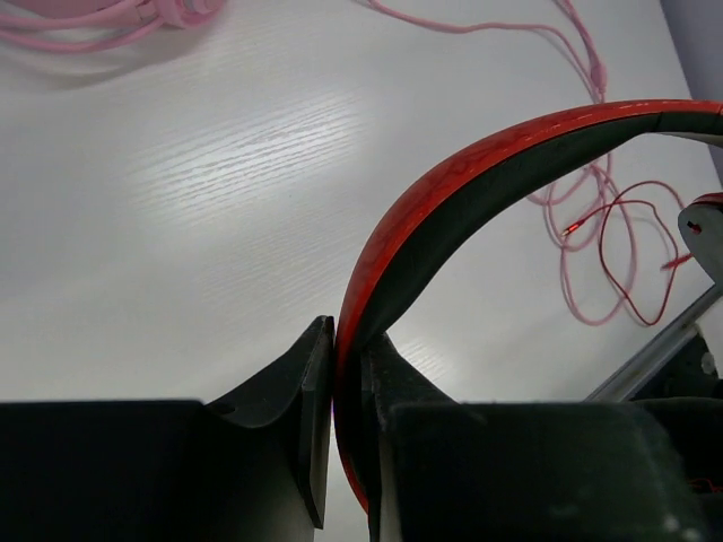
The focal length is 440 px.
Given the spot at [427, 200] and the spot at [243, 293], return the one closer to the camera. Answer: spot at [427, 200]
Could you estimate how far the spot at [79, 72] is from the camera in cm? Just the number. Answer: 30.9
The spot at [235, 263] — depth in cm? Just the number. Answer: 34.7
